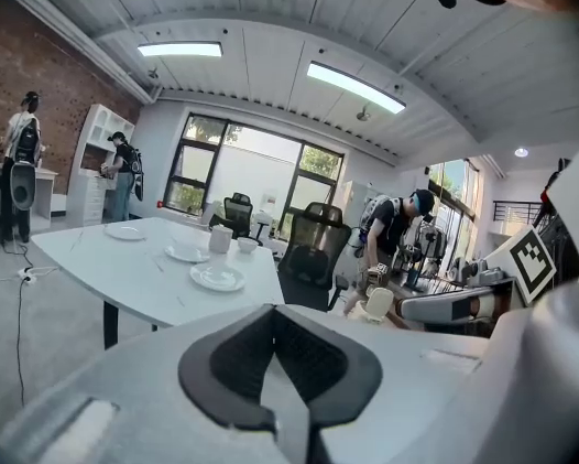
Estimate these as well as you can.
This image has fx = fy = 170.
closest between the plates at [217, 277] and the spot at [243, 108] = The plates at [217, 277]
